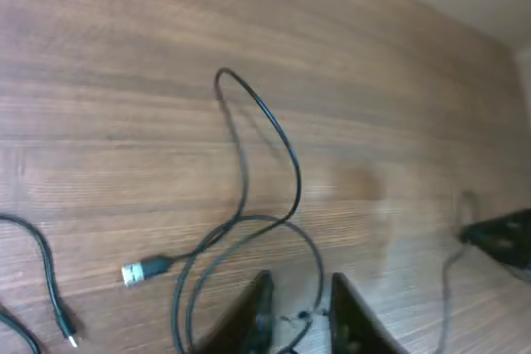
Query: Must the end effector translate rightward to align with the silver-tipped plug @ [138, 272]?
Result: No.
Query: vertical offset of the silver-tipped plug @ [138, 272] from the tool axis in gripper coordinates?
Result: The gripper should go 10.7 cm down.
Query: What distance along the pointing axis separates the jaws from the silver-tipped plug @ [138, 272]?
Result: About 12.0 cm, forward only.
